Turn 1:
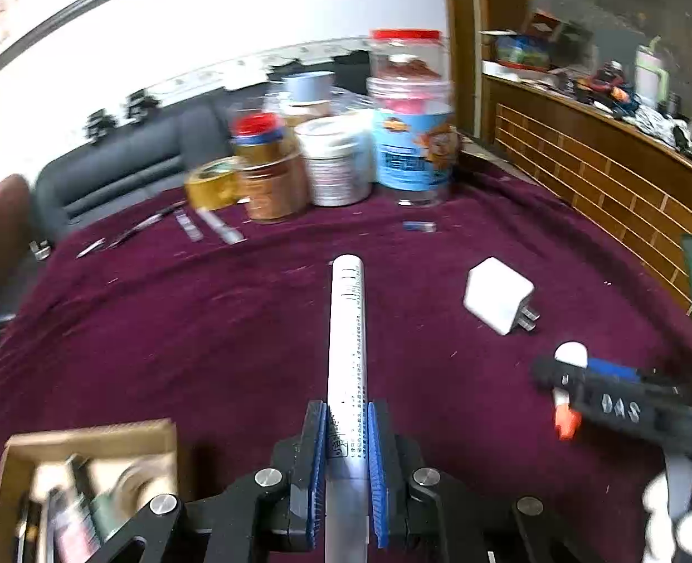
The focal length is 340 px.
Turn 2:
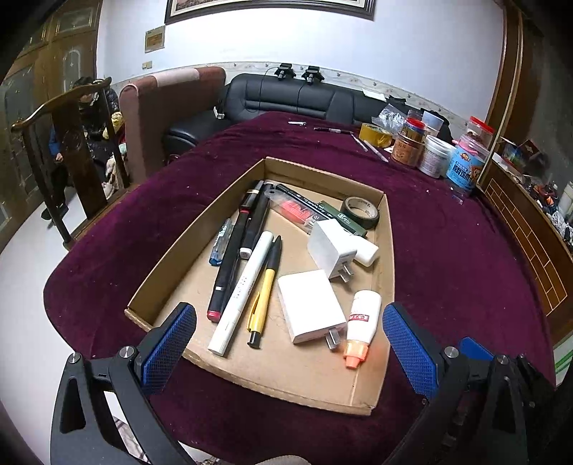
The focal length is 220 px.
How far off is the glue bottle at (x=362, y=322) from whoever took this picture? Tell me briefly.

Somewhere near 168 millimeters.

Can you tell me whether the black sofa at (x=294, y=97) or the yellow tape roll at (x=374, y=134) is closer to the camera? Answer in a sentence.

The yellow tape roll is the nearer one.

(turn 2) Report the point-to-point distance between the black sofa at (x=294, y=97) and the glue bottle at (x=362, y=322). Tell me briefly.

1525 millimeters

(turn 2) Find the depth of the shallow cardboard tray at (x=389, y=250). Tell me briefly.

Depth: 220 millimeters.

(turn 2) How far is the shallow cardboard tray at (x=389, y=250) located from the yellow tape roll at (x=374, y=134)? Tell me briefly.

About 495 millimeters apart.

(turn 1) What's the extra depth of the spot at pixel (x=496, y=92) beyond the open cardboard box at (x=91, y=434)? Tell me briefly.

About 923 millimeters.

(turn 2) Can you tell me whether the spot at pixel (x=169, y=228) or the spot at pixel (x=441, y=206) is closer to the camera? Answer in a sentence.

The spot at pixel (x=169, y=228) is nearer.

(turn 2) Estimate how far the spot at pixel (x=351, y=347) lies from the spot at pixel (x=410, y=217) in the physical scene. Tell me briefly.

roughly 266 millimeters

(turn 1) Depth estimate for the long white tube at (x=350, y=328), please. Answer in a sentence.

It's 138 millimeters away.

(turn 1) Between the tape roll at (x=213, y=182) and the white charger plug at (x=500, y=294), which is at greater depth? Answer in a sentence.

The tape roll is farther.

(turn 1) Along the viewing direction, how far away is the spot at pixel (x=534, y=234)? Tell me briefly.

Close to 354 millimeters.

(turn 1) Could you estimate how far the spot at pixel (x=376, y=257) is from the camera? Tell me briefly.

Roughly 348 millimeters.

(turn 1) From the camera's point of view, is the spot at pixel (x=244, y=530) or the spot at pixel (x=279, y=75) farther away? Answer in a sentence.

The spot at pixel (x=279, y=75) is further.

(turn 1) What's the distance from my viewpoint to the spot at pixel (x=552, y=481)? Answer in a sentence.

It's roughly 161 millimeters from the lens.

